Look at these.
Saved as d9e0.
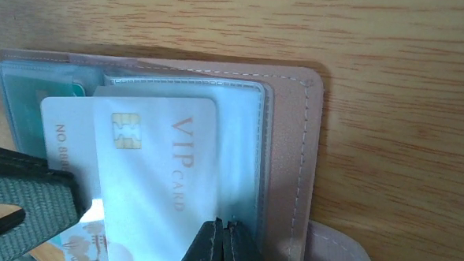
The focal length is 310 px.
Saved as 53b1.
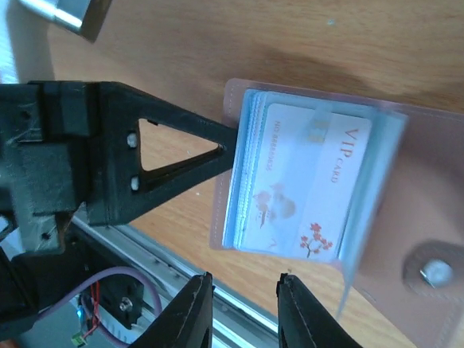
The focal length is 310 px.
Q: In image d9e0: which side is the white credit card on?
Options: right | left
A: left
